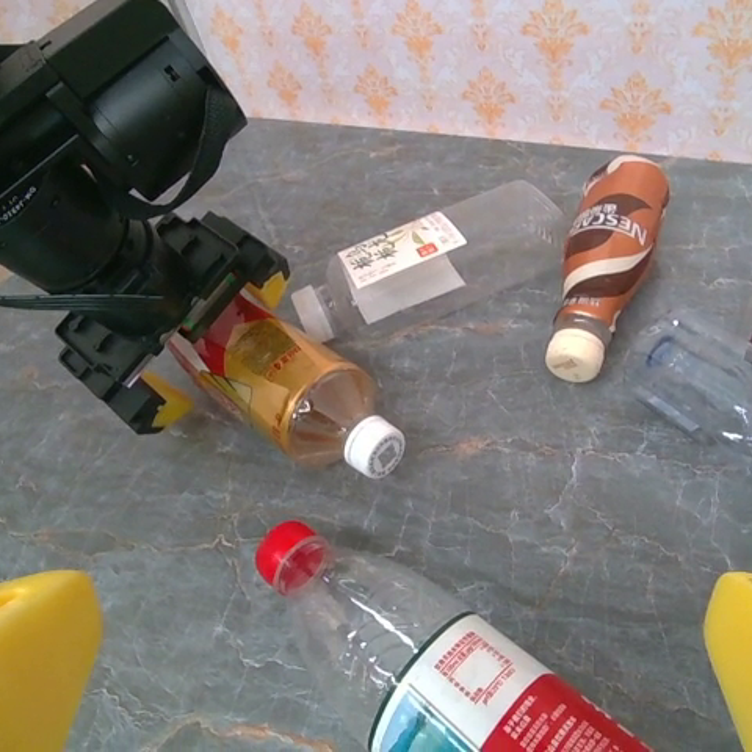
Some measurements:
### Which side of the image would the white label move toward on its way to the amber bottle at [292, 392], the left or the right?
Left.

### Which side of the image should the brown bottle at [616, 234] move toward to become horizontally centred?
Left.

### If the robot picked up the amber bottle at [292, 392], would it need to carry it left or right to reach the red-capped bottle at [441, 666]?
Right.

### Relative to where the amber bottle at [292, 392] is, is the red-capped bottle at [441, 666] closer to the lens or farther from it?
Closer.

### Quick one: is the red-capped bottle at [441, 666] farther from the lens than the white label, or closer?
Closer.

